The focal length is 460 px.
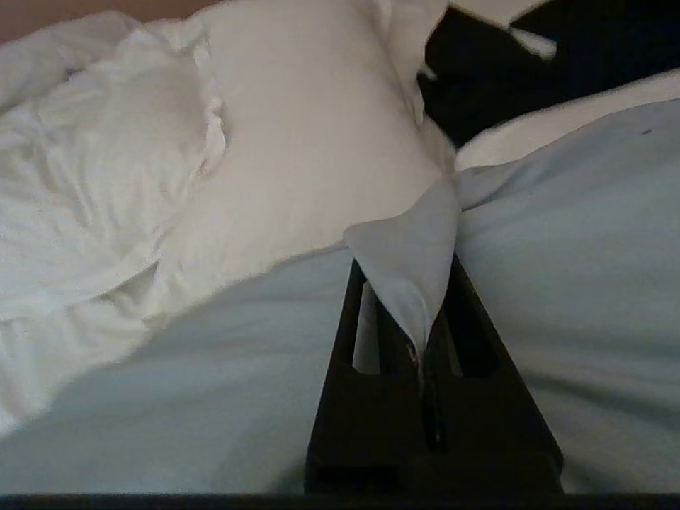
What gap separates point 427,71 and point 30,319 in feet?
2.72

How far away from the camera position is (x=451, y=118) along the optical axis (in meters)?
0.80

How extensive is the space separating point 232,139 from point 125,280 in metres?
0.27

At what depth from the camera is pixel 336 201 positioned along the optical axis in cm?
60.7

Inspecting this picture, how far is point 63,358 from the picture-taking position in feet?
2.19

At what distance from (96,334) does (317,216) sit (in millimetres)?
375

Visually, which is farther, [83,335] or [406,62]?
[406,62]

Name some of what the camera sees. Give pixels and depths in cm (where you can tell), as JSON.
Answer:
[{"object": "pale grey-blue pillow", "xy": [625, 284]}, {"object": "dark clothing", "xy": [554, 56], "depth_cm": 81.7}, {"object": "white pillows", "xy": [270, 142], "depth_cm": 64.8}]

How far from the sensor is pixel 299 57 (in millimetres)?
773

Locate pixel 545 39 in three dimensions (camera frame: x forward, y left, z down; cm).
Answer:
(85.5, -39.8, -41.8)

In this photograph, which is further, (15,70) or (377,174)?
(15,70)

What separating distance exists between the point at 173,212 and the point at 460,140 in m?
0.47

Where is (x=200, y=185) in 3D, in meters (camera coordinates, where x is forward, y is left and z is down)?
(0.649, 0.192, -0.097)

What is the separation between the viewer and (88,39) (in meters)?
1.13

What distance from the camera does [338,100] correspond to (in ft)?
2.29

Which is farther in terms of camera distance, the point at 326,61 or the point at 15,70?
the point at 15,70

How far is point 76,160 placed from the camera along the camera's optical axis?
736 mm

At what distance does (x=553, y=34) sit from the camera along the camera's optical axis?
85.7 cm
